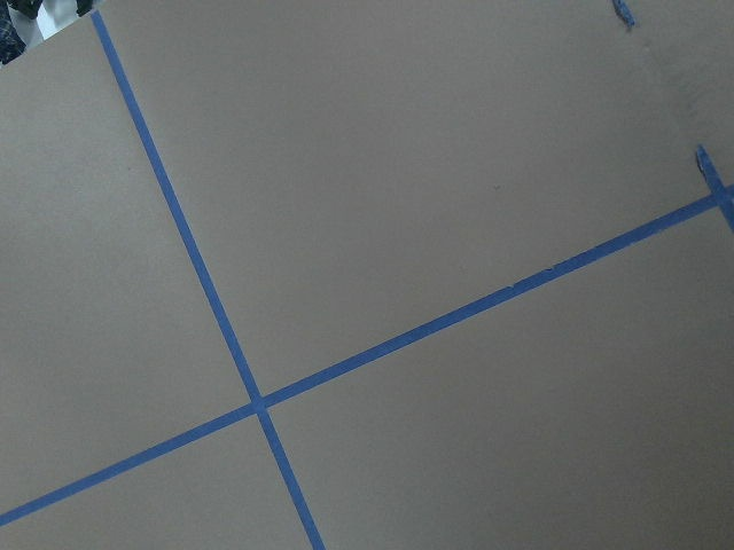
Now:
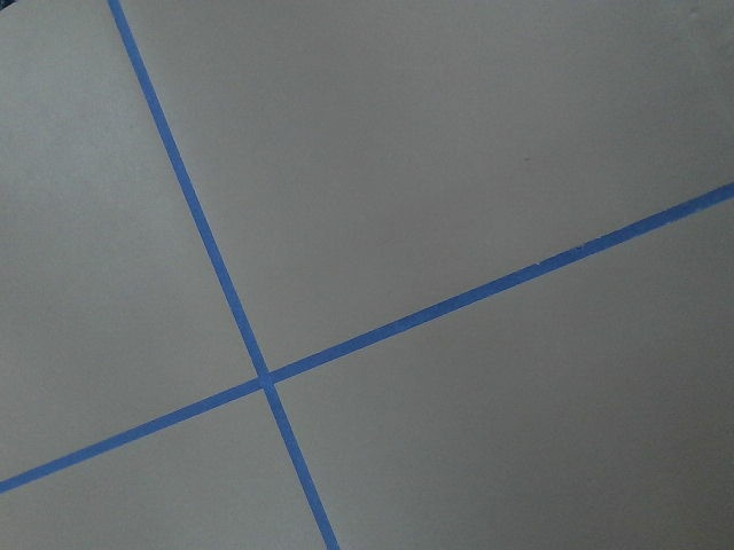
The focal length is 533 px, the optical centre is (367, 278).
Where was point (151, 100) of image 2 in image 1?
[147, 143]
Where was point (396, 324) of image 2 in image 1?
[381, 347]
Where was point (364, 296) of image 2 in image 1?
[350, 321]
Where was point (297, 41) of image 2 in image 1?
[281, 85]
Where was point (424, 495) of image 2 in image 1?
[413, 512]
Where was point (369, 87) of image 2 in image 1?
[349, 125]
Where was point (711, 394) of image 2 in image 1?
[683, 405]
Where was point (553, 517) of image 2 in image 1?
[537, 530]
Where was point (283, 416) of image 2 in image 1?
[276, 439]
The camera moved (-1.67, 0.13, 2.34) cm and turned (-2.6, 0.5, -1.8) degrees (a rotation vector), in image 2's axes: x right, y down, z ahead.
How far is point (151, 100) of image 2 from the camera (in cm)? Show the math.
Same point in image 1: (147, 143)
Lens distortion: small
Corrected for the turn = (147, 143) rotated by (2.6, -0.5, 1.8) degrees = (143, 109)
Shift in y = 109 - 100 = 9 px, too small to triangulate
Estimated depth ~ 45.8 cm
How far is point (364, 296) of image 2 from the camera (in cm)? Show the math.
Same point in image 1: (350, 321)
Lens distortion: small
Corrected for the turn = (350, 321) rotated by (2.6, -0.5, 1.8) degrees = (344, 296)
Shift in x = 344 - 364 = -20 px
Pixels from centre = 344 - 367 = -23 px
Depth = (focal length * move right - pixels from centre * move ahead) / shift = (533 * (-1.67) - (-23) * 2.34) / (-20) = (-890.11 - (-53.82)) / (-20) = -836.29 / (-20) = 41.8 cm
